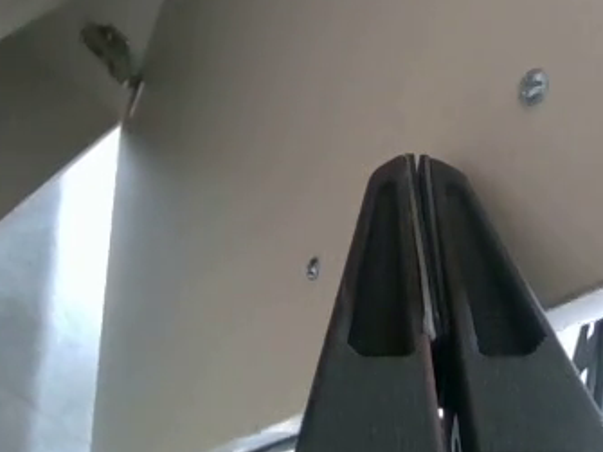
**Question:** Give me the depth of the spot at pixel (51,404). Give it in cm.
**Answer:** 68.4cm

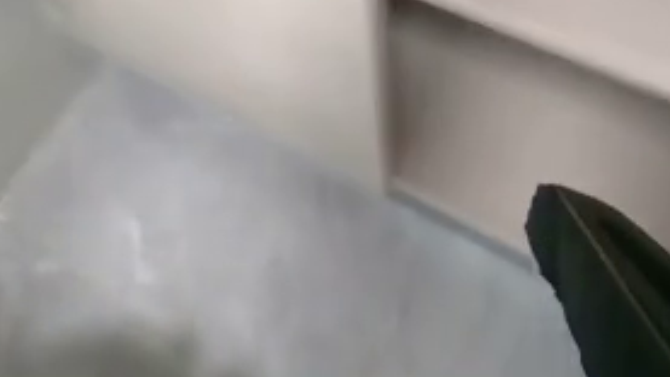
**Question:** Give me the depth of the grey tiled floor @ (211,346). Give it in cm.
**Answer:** 86.1cm

